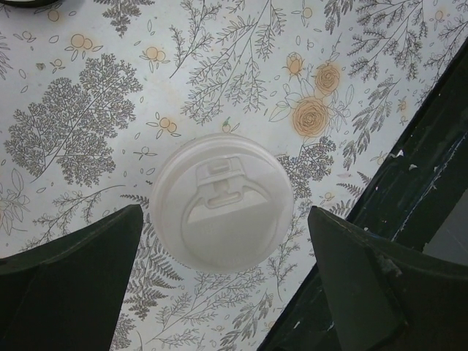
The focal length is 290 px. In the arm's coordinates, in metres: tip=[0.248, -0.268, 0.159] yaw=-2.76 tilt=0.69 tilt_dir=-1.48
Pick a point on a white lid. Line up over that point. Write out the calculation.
White lid: at (221, 201)
Going straight down, the gripper lands at: (219, 203)
Offset right in the image ≈ 0.001 m
Offset up in the image ≈ 0.001 m
Image right, in the arm's axes = (cos(yaw), sin(yaw)) = (cos(-2.76), sin(-2.76)) = (-0.928, -0.372)
Image up, in the arm's axes = (-sin(yaw), cos(yaw)) = (0.372, -0.928)
Move = offset right × image right + offset up × image up = 0.001 × (-0.928, -0.372) + 0.001 × (0.372, -0.928) = (-0.001, -0.001) m
New position = tip + move = (0.248, -0.268) + (-0.001, -0.001) = (0.247, -0.269) m
Length of the move = √((-0.001)² + (-0.001)²) = 0.001 m
Lined up before the move (within 0.02 m)? 0.001 < 0.02, so yes
